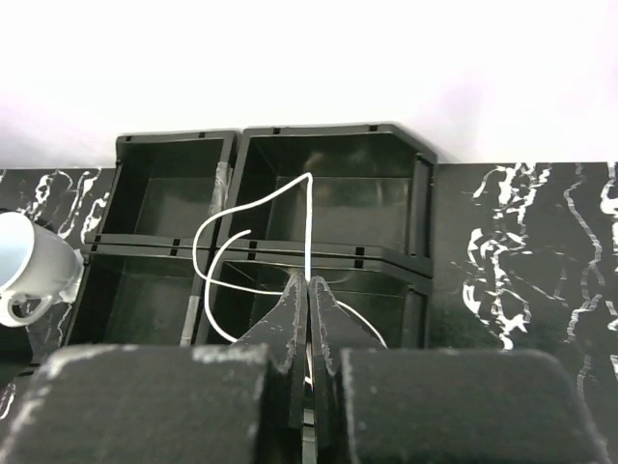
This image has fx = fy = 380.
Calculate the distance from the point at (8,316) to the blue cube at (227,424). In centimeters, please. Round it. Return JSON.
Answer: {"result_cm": null}
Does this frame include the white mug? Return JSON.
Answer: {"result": true}
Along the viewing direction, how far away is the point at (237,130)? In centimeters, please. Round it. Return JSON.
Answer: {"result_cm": 37}
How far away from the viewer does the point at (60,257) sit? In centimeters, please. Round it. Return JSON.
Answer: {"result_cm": 39}
